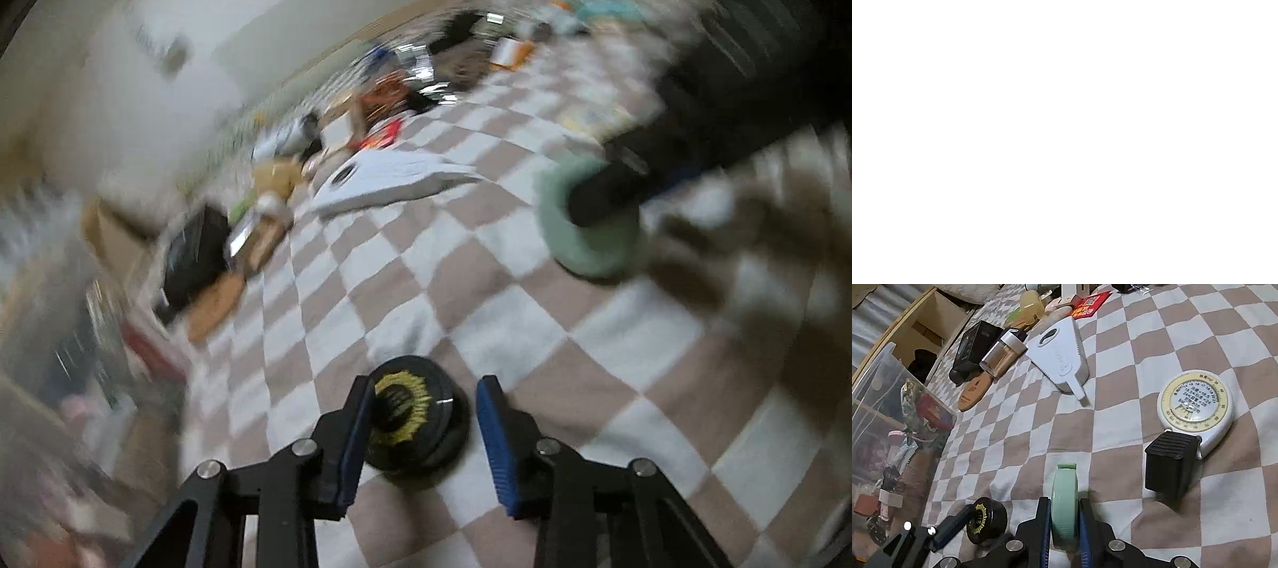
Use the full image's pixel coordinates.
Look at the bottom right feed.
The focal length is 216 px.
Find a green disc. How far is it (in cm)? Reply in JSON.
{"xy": [1064, 507], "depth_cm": 10.4}
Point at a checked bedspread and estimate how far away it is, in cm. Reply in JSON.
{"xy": [1219, 325], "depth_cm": 12.7}
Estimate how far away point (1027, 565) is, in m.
0.071
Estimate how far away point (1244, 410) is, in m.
0.097
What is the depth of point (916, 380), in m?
0.315
